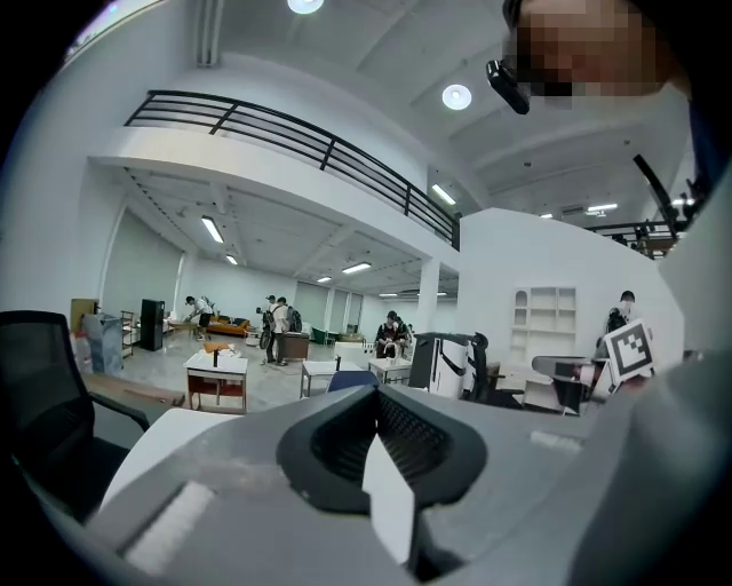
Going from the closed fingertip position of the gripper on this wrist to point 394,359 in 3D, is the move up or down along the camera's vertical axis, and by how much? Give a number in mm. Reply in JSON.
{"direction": "down", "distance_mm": 853}

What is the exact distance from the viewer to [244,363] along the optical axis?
1.54m

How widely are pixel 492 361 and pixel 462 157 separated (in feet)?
16.25

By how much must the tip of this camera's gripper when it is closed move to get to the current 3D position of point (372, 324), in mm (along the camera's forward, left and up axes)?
(5516, -38, -806)

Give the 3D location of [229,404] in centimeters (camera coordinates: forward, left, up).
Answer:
(160.3, 179.2, -134.5)

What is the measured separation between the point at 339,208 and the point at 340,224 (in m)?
0.77

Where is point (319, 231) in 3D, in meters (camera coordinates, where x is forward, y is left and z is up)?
(2.886, 0.913, 1.193)

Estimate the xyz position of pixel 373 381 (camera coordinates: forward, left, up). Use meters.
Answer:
(1.053, -0.016, -0.540)

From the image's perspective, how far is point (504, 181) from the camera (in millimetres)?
3762

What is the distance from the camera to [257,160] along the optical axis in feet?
4.27

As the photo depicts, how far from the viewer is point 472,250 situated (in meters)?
3.05

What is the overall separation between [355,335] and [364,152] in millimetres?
4831

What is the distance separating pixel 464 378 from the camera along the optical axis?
1.98 m

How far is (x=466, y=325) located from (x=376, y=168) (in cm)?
315.2

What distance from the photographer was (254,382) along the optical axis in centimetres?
245.3

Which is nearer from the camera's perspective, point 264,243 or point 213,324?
point 264,243

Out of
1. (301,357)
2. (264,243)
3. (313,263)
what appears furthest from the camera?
(313,263)

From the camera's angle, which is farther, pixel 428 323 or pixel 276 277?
pixel 276 277

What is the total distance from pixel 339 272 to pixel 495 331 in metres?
4.19

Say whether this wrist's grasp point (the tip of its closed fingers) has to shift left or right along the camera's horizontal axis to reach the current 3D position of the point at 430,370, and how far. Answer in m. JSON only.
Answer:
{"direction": "right", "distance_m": 0.743}

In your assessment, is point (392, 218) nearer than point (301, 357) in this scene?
Yes

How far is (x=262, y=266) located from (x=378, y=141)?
4.79 metres

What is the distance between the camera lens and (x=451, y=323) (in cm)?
509.1

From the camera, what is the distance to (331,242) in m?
2.97

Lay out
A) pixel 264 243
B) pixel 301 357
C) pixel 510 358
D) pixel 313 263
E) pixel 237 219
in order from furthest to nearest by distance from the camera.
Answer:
pixel 313 263 → pixel 301 357 → pixel 264 243 → pixel 237 219 → pixel 510 358

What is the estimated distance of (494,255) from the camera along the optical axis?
267.3 cm

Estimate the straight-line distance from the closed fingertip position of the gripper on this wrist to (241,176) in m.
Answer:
2.13
